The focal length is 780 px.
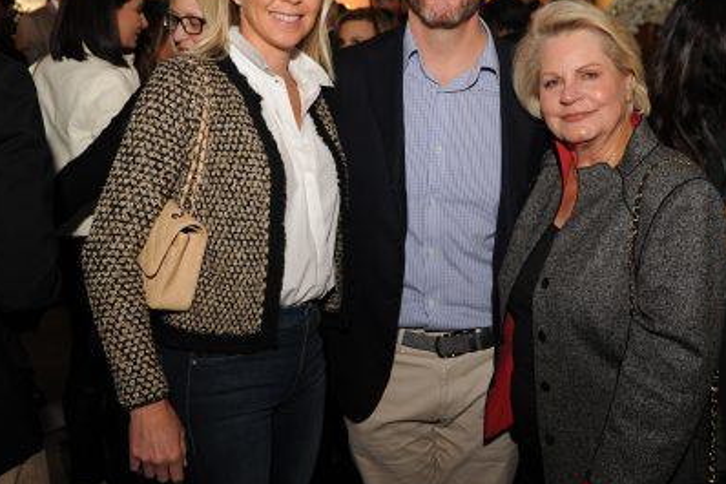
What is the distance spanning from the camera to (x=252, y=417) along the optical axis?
1.84 meters

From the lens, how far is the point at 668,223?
150 centimetres

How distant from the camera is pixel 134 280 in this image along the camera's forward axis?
5.42 feet

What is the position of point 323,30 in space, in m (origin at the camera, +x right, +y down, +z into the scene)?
(-0.10, -0.55, 2.02)

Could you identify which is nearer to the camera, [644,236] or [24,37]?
[644,236]

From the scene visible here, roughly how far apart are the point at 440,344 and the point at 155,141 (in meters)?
0.88

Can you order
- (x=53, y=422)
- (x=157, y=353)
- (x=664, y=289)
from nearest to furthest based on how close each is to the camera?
(x=664, y=289), (x=157, y=353), (x=53, y=422)

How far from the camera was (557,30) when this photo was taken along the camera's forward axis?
5.62 ft

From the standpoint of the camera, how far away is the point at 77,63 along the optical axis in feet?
10.2

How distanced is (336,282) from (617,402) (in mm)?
777

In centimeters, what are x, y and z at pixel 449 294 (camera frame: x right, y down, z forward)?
(22, 14, 202)

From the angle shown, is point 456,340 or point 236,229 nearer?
point 236,229

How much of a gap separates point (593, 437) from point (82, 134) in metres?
2.24

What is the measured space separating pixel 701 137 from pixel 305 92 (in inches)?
41.3

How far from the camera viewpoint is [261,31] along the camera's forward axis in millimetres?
1838

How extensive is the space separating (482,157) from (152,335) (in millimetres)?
896

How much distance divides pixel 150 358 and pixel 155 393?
8 cm

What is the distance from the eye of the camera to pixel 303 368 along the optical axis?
1956mm

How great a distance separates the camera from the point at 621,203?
1596mm

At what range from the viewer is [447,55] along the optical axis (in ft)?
6.53

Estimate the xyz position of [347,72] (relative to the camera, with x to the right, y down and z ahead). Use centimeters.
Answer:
(-4, -45, 206)

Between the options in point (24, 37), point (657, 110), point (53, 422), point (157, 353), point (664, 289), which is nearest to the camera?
point (664, 289)

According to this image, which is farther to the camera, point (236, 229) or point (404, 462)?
point (404, 462)
